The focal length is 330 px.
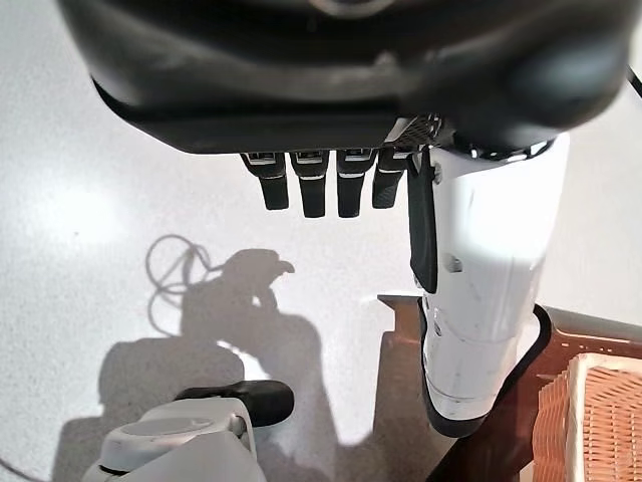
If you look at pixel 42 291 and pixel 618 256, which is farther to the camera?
pixel 618 256

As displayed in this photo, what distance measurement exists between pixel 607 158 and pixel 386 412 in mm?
1068

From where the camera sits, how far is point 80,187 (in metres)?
0.53

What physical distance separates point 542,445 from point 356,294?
387mm

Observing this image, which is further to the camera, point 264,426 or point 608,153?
point 608,153

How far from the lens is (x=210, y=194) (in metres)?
0.58

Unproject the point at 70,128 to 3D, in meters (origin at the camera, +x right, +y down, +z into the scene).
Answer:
(-0.439, -0.184, 0.551)

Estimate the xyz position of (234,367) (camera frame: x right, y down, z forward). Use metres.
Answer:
(-0.149, 0.205, 0.509)

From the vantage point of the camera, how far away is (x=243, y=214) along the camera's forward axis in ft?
1.92

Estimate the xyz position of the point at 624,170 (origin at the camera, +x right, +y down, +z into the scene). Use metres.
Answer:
(0.948, -0.213, 1.038)

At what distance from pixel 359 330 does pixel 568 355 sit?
35.0 centimetres

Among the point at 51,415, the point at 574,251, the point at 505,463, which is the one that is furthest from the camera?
the point at 574,251

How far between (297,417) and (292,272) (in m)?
0.23

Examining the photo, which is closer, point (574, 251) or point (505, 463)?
point (505, 463)

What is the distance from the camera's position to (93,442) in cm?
43.6

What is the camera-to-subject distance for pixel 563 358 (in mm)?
280

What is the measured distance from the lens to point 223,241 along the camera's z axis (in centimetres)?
56.0

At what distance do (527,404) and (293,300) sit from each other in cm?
37.3

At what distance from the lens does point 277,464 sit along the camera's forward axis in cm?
48.5

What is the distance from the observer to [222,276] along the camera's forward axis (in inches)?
21.39

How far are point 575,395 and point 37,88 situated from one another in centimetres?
83.4

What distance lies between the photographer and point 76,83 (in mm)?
576

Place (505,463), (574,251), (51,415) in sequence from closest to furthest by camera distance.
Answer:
(505,463), (51,415), (574,251)
